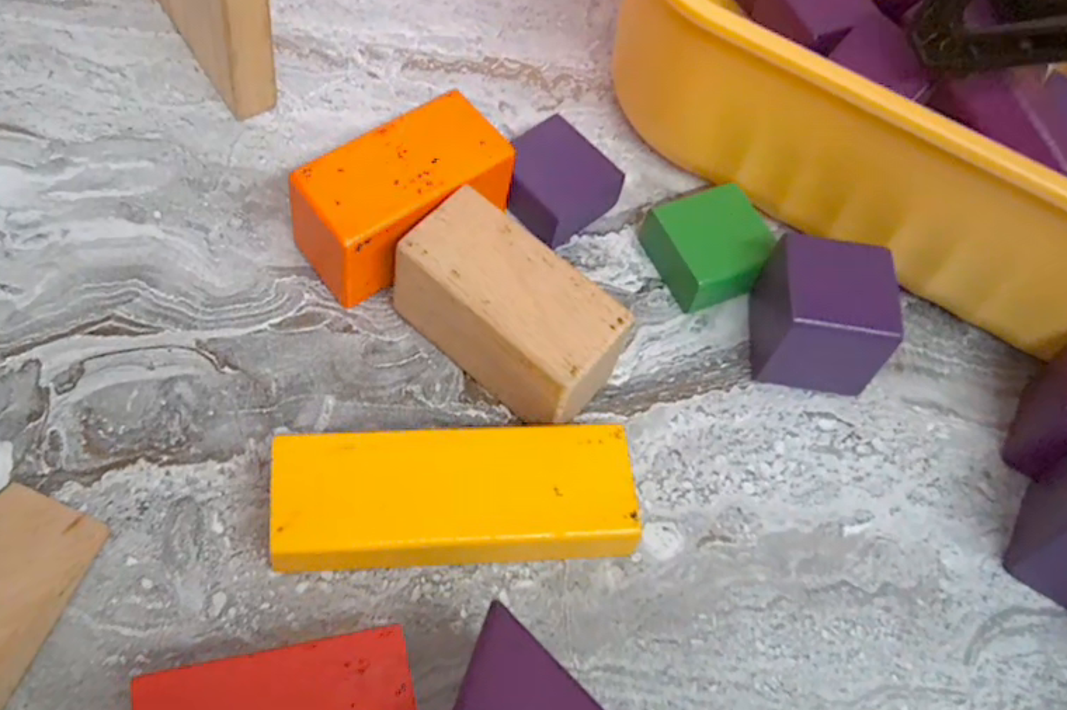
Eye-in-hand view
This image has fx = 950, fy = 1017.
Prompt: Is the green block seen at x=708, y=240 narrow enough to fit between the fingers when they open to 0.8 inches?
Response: no

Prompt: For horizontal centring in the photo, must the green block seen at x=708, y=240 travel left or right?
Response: left

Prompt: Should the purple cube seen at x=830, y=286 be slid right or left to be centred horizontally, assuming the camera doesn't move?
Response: left

